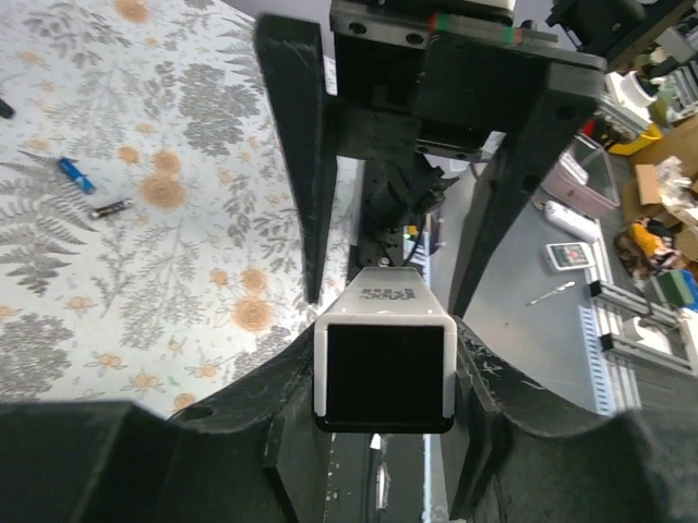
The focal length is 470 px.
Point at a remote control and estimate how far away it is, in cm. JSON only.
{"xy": [384, 349], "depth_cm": 9.6}
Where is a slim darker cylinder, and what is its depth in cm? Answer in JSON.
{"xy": [111, 207], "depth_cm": 48.1}
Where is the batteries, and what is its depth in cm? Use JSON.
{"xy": [75, 174], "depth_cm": 47.6}
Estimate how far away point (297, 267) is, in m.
0.58
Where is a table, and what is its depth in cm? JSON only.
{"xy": [208, 272], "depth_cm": 51.4}
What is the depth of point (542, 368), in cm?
73.7
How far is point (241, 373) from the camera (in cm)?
48.6
